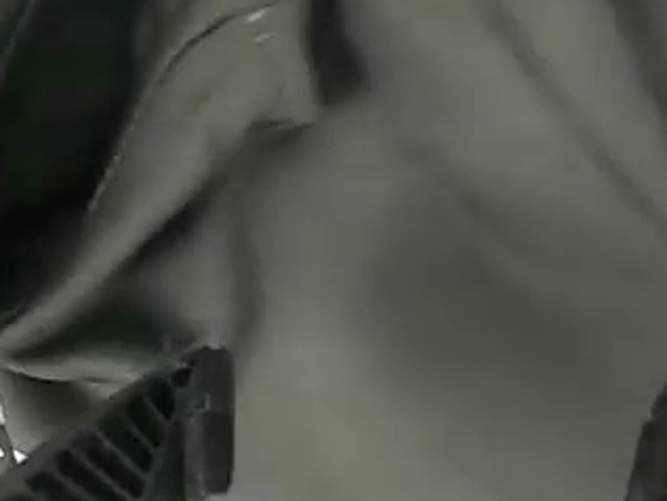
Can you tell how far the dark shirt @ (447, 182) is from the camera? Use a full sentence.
In camera coordinates, the dark shirt @ (447, 182) has a depth of 173 mm.
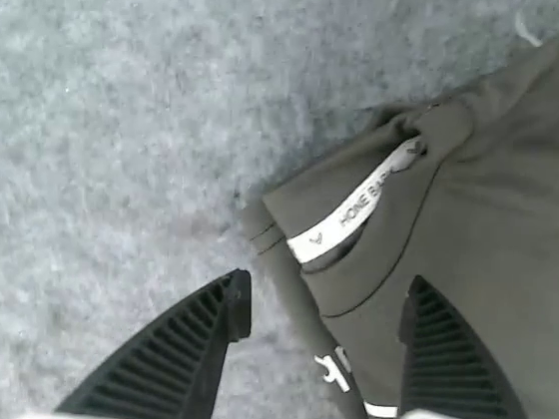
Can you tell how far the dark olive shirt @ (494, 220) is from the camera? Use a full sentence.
In camera coordinates, the dark olive shirt @ (494, 220) has a depth of 152 mm.
